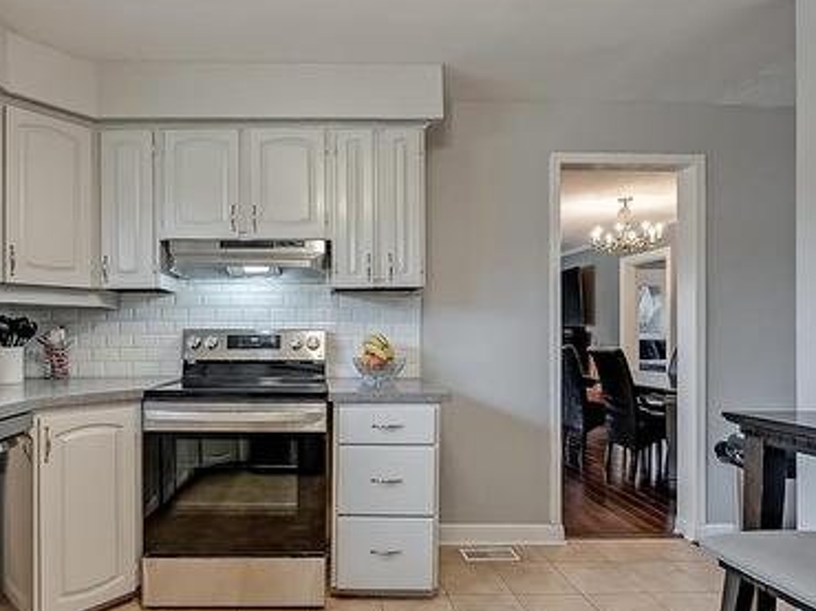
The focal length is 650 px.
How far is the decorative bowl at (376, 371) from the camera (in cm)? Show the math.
Opposite edges: (354, 363), (405, 365)
Real size ≈ 22.5 cm
Apparent size = √((405 - 354)² + (365 - 363)²) = 51 px
Depth = focal length · real size / apparent size = 650 · 22.5 / 51 = 286.8 cm
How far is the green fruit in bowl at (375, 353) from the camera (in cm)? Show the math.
Opposite edges: (377, 333), (377, 369)
Real size ≈ 15.9 cm
Apparent size = 369 - 333 = 36 px
Depth = focal length · real size / apparent size = 650 · 15.9 / 36 = 287.1 cm
